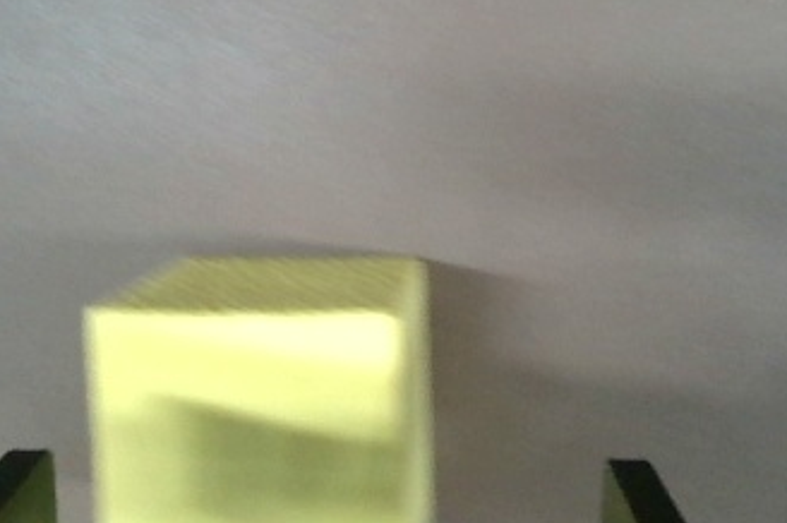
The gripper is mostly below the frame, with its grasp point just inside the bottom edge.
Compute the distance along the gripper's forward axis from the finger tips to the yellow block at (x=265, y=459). 8 millimetres
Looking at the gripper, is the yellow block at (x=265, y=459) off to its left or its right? left
